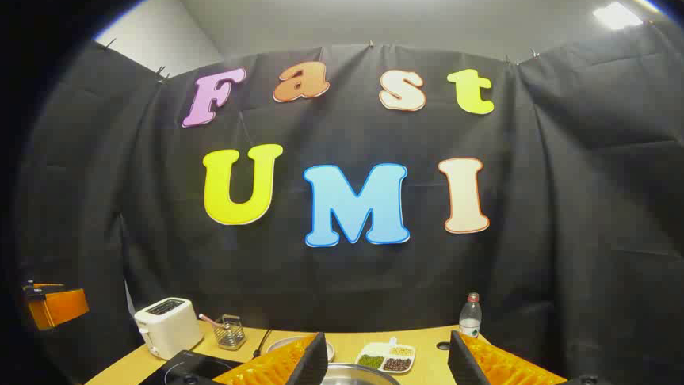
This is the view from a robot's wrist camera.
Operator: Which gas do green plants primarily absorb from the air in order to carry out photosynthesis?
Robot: Green plants primarily absorb carbon dioxide for photosynthesis.
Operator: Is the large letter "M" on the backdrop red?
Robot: No, it is blue.
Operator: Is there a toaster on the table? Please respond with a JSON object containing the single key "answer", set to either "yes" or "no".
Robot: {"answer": "yes"}
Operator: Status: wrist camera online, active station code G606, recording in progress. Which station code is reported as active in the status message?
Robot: G606
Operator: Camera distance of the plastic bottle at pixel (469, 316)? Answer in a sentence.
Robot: Looking through the camera, the plastic bottle at pixel (469, 316) is about 53.1 cm away.
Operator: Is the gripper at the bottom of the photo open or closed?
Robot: Open
